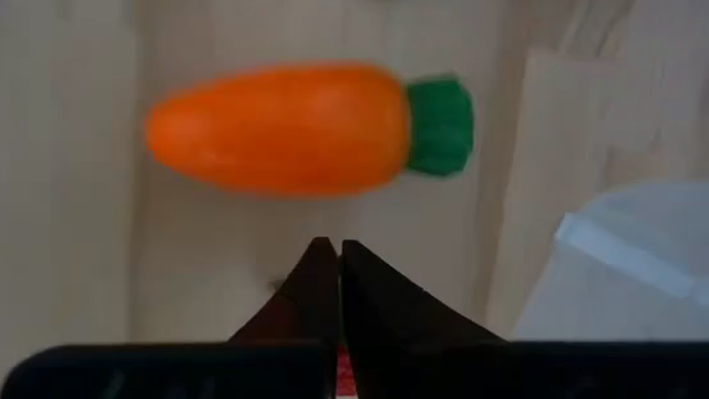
Q: Please estimate the real-world length of the orange toy carrot at x=287, y=129, taking its longest visible dimension.
A: ~88 mm
Q: Would the orange toy carrot at x=287, y=129 go between two walls 50 mm apart?
A: yes
Q: The orange toy carrot at x=287, y=129 is how far from the camera?
A: ~103 mm
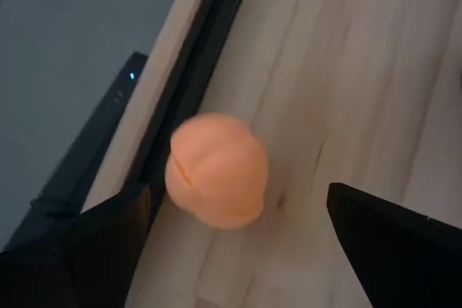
Q: Would the peach-coloured toy fruit at x=216, y=167 go between two walls 80 mm apart?
A: yes
Q: The peach-coloured toy fruit at x=216, y=167 is how far from the camera?
A: ~128 mm
